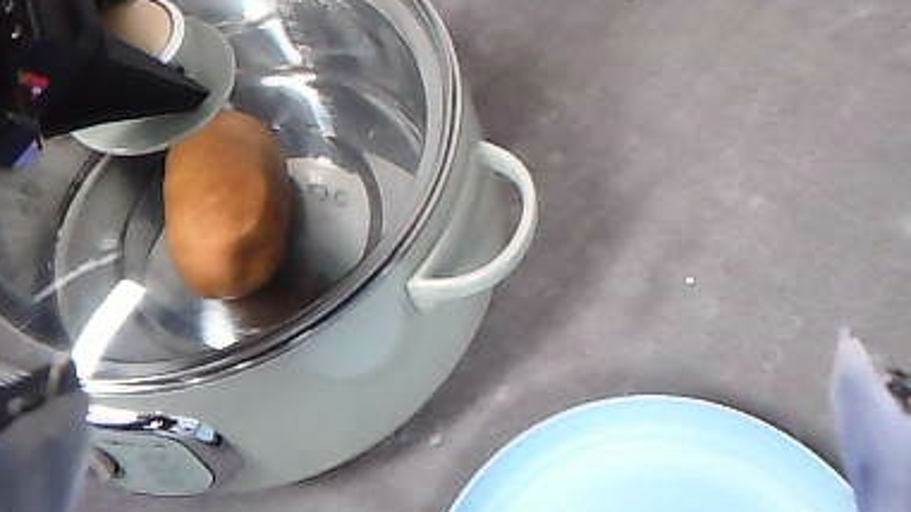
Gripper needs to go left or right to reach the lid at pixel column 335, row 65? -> left
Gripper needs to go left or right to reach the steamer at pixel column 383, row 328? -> left
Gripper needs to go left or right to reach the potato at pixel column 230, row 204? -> left
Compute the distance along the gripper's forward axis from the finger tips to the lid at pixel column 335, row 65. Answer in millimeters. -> 411 millimeters along the approach axis.
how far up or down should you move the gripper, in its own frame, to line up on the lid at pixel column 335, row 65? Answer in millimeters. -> The up/down offset of the lid at pixel column 335, row 65 from the tool axis, in the tool frame, is 68 millimeters down.
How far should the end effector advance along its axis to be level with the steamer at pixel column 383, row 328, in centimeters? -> That'd be 26.7 centimeters.
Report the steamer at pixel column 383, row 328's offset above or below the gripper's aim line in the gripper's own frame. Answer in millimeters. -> The gripper should go 135 millimeters down.
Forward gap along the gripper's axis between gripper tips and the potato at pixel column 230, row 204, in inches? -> Roughly 12.9 inches.
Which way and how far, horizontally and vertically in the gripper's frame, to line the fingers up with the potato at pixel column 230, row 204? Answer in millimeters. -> The gripper should go 104 millimeters left and 107 millimeters down.
